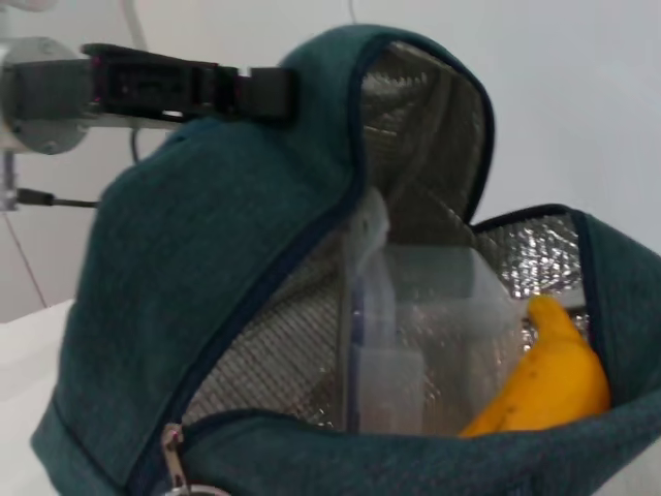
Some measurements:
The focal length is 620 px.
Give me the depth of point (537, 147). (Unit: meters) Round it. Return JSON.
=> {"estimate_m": 0.47}
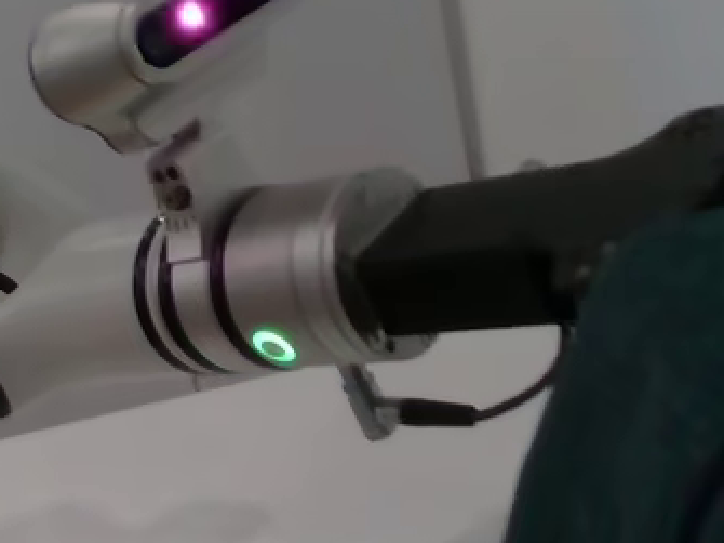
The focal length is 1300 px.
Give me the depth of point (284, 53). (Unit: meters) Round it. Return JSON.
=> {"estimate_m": 1.40}
